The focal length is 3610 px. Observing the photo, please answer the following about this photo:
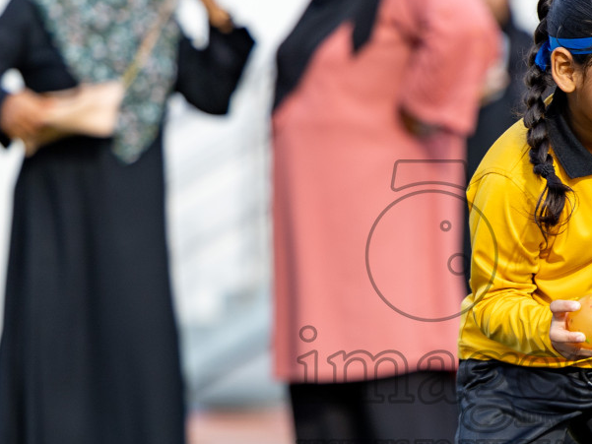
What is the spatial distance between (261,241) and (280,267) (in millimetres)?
14480

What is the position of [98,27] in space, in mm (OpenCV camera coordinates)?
(-576, -570, 10621)

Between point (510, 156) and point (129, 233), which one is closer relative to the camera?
point (510, 156)

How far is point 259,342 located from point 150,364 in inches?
513

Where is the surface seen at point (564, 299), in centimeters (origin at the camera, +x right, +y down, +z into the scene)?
(41, 12, 555)

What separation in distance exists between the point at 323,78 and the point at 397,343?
0.83m

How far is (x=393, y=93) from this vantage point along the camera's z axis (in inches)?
414

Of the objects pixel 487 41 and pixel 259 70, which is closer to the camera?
pixel 487 41

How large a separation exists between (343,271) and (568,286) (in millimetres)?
4691

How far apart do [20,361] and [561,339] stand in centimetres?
530

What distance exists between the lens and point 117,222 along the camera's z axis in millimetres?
10519

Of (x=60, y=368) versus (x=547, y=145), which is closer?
(x=547, y=145)

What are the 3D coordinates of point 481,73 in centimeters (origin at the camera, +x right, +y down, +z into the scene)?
(53, -43, 1038)

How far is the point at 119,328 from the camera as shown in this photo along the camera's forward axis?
10.5m

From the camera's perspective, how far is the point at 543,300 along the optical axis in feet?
19.0

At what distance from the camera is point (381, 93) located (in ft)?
34.5

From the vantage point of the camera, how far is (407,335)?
10342mm

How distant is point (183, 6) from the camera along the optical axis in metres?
27.0

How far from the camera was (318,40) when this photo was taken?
10.6 metres

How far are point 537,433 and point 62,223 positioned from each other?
482 centimetres

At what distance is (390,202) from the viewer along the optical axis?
1046 centimetres

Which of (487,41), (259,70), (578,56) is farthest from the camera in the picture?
(259,70)

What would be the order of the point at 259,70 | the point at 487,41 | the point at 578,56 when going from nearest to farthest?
the point at 578,56 → the point at 487,41 → the point at 259,70
